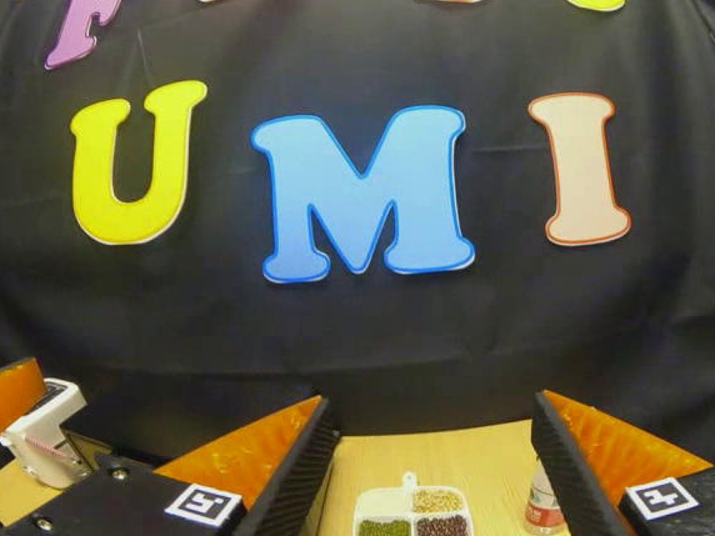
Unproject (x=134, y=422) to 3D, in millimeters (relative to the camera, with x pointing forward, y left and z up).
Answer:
(683, 478, -369)

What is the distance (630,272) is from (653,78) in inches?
15.85

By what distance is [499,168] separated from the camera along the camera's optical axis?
1.813ft

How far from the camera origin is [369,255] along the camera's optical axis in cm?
59.7

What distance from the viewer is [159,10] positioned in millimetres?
554

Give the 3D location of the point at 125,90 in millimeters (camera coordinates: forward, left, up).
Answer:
(586, 452, 352)

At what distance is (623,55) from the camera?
1.585 ft

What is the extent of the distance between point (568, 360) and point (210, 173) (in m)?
0.697

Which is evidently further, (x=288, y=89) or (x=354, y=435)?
(x=354, y=435)

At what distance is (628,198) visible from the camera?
532 millimetres

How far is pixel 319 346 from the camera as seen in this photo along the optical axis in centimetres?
64.1

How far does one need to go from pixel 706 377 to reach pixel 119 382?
115.2cm

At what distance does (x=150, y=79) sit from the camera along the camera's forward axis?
57.9cm

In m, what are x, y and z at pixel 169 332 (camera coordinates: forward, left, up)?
(0.667, 0.346, -0.138)

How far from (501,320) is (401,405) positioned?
0.241 metres

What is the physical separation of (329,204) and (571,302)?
1.395ft

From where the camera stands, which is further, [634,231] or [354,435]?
[354,435]

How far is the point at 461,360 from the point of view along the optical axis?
2.052 feet

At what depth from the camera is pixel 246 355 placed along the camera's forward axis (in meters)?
0.661

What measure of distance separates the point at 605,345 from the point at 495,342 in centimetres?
20.9
